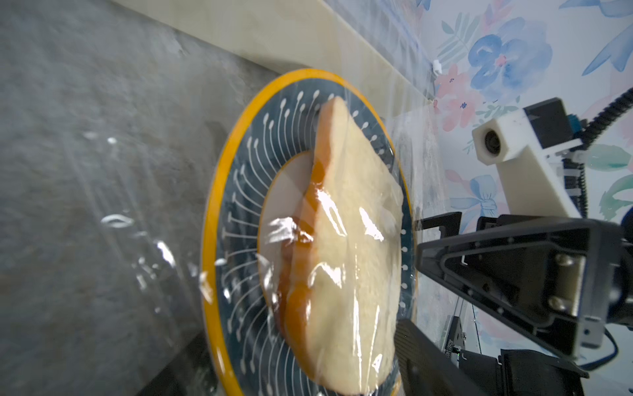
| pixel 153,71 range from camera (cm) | 9.7 |
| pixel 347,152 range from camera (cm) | 13.6 |
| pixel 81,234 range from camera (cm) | 7.6 |
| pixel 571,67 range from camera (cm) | 43.7 |
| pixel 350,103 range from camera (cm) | 15.8 |
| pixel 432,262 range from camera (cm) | 13.4 |
